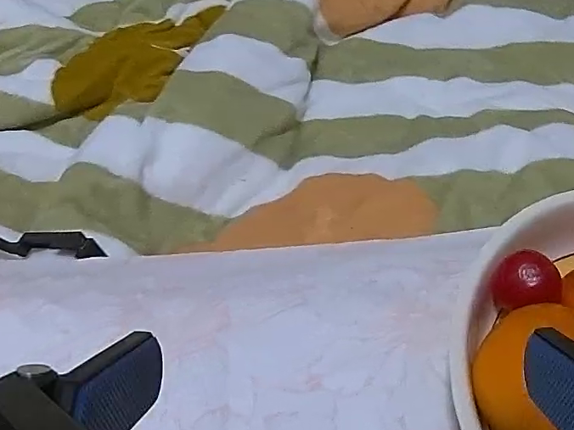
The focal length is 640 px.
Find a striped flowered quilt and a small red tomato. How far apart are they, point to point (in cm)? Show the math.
Striped flowered quilt: pixel (134, 62), depth ~ 63.3 cm
Small red tomato: pixel (526, 276), depth ~ 25.1 cm
Gap in the image plane ~ 34.2 cm
Depth gap = 63.3 - 25.1 = 38.2 cm
Straight-line distance = sqrt(gap in the image plane**2 + depth gap**2) = sqrt(34.2**2 + 38.2**2) = 51.3 cm
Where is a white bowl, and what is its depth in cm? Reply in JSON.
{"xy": [554, 226], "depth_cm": 28.4}
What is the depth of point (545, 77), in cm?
70.8
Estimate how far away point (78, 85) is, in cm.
61.9
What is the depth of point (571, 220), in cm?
28.7
